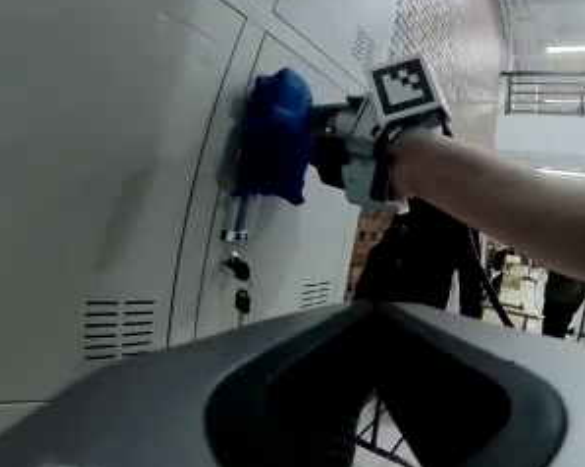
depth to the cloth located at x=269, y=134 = 30 centimeters.
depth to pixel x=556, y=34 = 283 centimeters.
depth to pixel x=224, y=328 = 38 centimeters.
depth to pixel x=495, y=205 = 23 centimeters.
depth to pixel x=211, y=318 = 36 centimeters.
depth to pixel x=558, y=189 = 20 centimeters.
